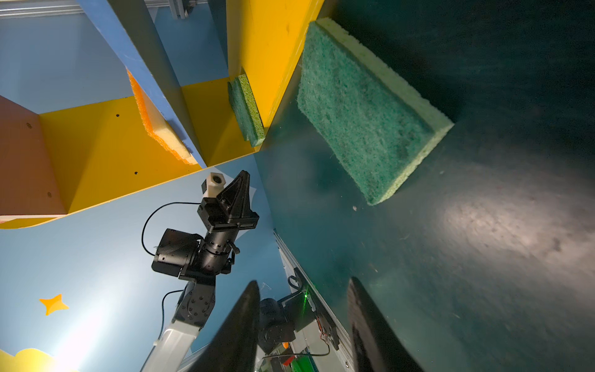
The side offset from the fingertips to the green sponge at (381, 127) works out to 0.048 meters right.
Measured along the approach axis, the fingertips are short of the green sponge at (381, 127) by 0.055 meters.
